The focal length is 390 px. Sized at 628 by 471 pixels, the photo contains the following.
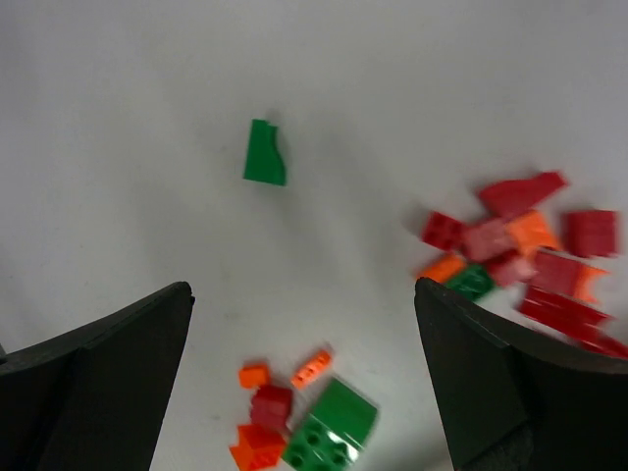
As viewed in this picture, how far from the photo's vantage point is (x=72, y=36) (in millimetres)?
236

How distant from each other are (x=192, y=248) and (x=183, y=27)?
12.7cm

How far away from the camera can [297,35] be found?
8.18 inches

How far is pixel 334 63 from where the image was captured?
20.5cm

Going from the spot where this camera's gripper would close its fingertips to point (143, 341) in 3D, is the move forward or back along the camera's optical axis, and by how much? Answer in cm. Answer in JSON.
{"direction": "back", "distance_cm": 4.1}

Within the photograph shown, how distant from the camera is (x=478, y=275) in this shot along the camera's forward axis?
7.40 inches

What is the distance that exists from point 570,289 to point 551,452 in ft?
0.444

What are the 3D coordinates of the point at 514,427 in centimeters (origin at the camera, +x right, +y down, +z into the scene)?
(3.8, 3.7, 7.4)

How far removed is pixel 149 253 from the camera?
0.236 meters

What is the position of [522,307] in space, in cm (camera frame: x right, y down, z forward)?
(10.3, 3.4, 19.2)

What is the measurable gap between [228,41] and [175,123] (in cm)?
5.5

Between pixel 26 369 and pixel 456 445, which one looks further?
pixel 456 445

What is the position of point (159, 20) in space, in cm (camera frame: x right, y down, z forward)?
(-9.1, -12.7, 22.3)

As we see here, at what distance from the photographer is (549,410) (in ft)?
0.207

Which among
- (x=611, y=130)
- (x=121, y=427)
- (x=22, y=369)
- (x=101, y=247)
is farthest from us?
(x=101, y=247)

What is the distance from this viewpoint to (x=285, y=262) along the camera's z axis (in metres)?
0.219

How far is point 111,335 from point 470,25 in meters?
0.205

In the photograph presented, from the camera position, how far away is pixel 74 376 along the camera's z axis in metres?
0.078

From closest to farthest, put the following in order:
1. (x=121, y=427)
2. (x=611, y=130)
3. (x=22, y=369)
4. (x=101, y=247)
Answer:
(x=22, y=369)
(x=121, y=427)
(x=611, y=130)
(x=101, y=247)

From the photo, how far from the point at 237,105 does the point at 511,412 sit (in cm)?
19.7

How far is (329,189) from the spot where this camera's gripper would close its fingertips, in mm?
78

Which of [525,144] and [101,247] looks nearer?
[525,144]

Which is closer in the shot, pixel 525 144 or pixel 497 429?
pixel 497 429

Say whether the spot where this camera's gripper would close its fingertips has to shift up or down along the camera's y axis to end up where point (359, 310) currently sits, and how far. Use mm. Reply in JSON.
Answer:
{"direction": "down", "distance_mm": 20}

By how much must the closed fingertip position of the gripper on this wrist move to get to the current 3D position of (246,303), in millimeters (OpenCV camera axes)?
(-35, 19, 76)

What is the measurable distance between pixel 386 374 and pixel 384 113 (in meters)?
0.140

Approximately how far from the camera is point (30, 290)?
256 mm
